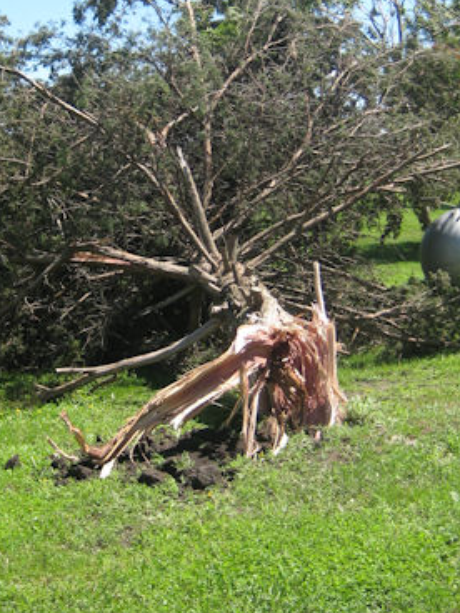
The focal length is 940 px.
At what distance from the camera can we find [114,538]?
507 centimetres

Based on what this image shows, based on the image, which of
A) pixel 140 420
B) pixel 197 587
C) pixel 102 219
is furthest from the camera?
pixel 102 219

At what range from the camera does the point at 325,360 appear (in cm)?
682

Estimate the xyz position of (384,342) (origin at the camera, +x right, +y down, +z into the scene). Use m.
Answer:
(1.60, 0.37, 9.81)

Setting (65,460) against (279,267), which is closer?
(65,460)

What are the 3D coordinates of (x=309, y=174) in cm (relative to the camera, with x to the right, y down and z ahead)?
(83, -140, 988)

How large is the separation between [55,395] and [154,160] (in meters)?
2.41

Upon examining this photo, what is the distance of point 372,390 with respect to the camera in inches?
320

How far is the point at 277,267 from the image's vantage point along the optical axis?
10.3 meters

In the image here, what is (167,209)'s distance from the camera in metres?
9.17

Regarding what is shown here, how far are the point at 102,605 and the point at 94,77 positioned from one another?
5.70 metres

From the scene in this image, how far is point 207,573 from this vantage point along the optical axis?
4519 millimetres

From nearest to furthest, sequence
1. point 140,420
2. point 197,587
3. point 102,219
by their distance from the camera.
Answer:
point 197,587 < point 140,420 < point 102,219

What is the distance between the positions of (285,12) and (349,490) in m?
6.37

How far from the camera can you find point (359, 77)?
10113 mm

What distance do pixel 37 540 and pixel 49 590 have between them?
619 mm

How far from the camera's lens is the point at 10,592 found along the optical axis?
4.51 metres

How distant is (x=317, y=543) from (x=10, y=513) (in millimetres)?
1902

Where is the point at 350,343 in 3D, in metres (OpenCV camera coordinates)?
(1.25, 0.39, 9.80)

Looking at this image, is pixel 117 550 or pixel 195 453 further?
pixel 195 453

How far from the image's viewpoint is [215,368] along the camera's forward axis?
21.2ft

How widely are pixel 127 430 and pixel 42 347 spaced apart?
3.96m
